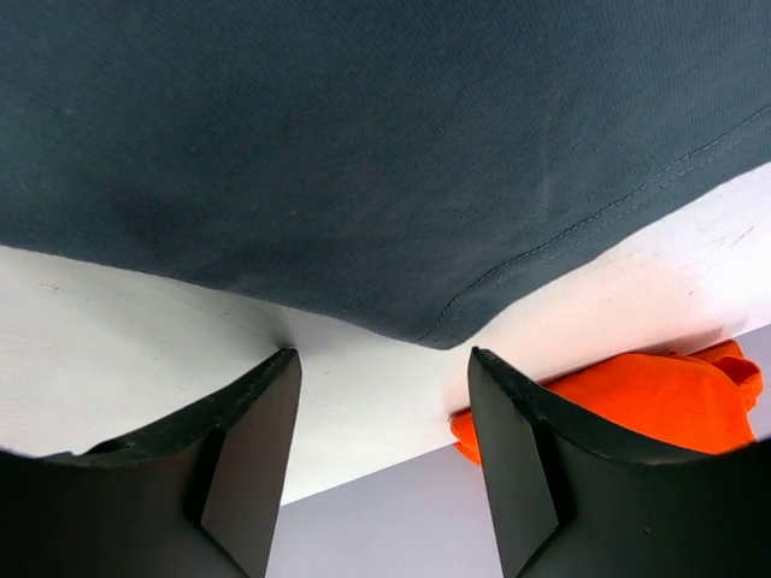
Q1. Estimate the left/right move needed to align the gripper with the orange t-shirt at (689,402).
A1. 165 mm right

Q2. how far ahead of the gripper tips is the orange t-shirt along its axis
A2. 37 mm

